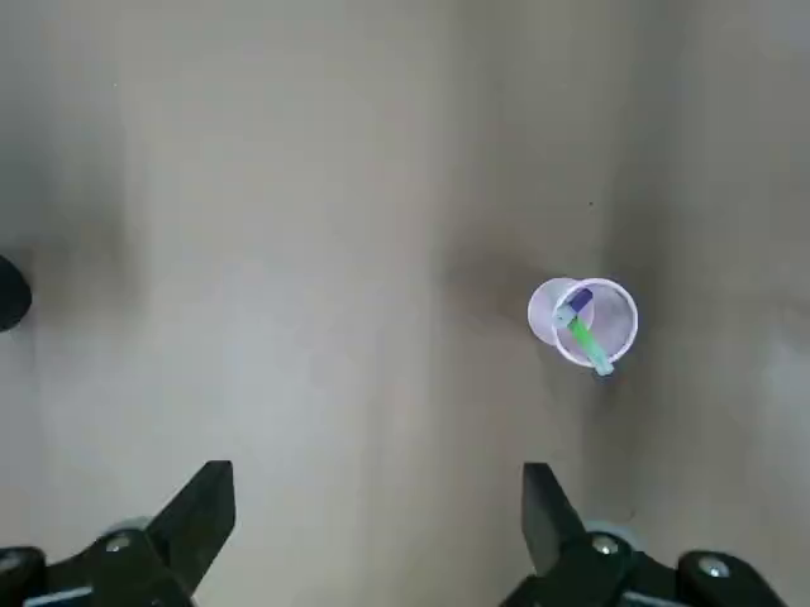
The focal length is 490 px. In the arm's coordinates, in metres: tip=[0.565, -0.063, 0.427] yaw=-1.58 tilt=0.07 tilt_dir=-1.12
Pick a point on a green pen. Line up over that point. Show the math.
Green pen: at (589, 345)
Where the gripper would land: (383, 318)
Offset right in the picture: about 0.209 m
Offset up in the picture: about -0.018 m
Picture right, in the arm's axes = (cos(yaw), sin(yaw)) = (cos(-1.58), sin(-1.58)) = (-0.009, -1.000)
Picture up, in the arm's axes = (-sin(yaw), cos(yaw)) = (1.000, -0.009)
Move = offset right * picture right + offset up * picture up = 0.209 * (-0.009, -1.000) + (-0.018) * (1.000, -0.009) = (-0.020, -0.209) m
Goal = tip + move = (0.565, -0.063) + (-0.020, -0.209) = (0.545, -0.272) m
Distance to move = sqrt((-0.020)^2 + (-0.209)^2) = 0.210 m
Lined up to begin with (within 0.02 m)? 0.210 >= 0.02, so no
